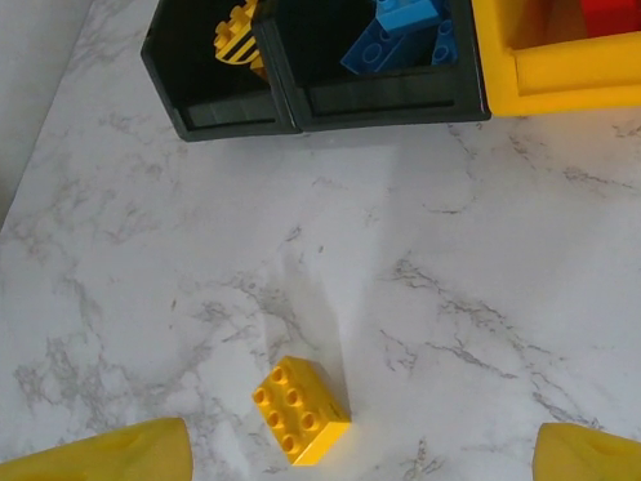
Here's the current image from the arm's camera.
Pulling a blind down over this picture from the top, which disappears first: the blue lego located at (378, 50) or the yellow lego located at (303, 415)? The blue lego.
Zoomed in at the top of this image and scrolling down, which of the blue lego located at (378, 50) or the yellow lego located at (303, 415) comes into view first? The blue lego.
